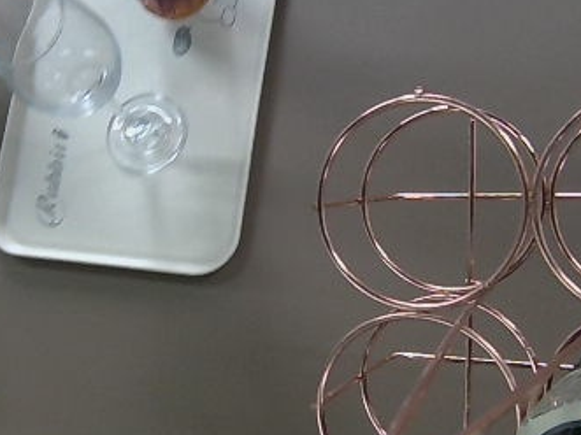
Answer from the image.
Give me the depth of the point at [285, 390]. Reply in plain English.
The distance from the camera to the point at [285, 390] is 60.6 cm.

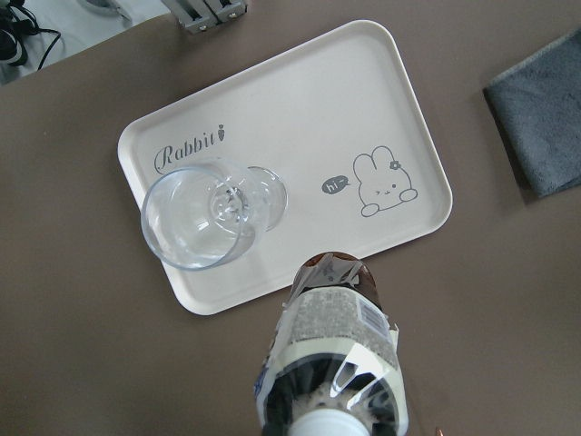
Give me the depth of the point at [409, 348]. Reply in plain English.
The distance from the camera to the point at [409, 348] is 44.7 cm.

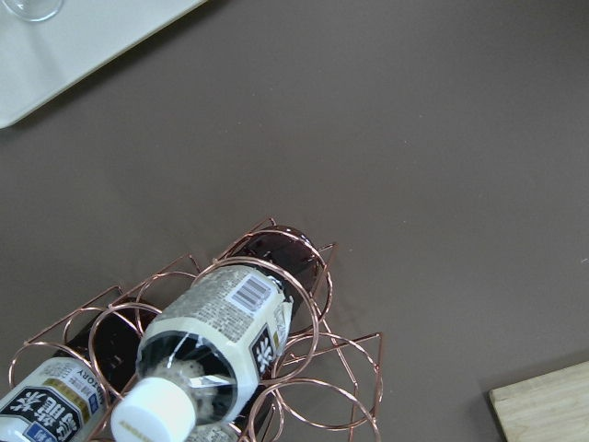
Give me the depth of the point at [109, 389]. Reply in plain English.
The distance from the camera to the point at [109, 389] is 31.6 cm.

